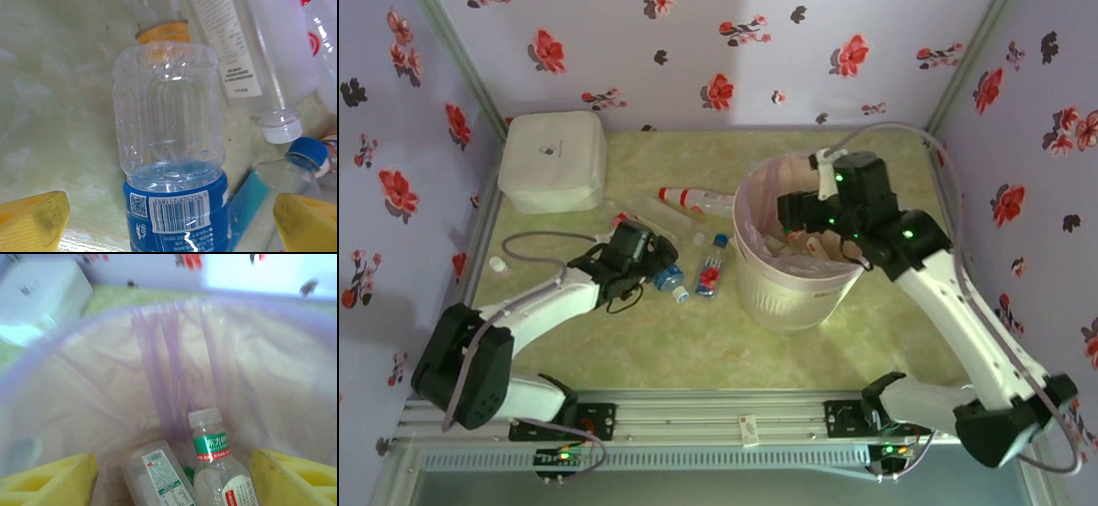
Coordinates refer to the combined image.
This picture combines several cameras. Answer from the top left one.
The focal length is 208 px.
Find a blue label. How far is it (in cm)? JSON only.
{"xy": [179, 216], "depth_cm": 10.1}
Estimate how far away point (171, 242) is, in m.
0.10
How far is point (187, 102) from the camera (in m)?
0.10
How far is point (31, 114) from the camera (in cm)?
12.1
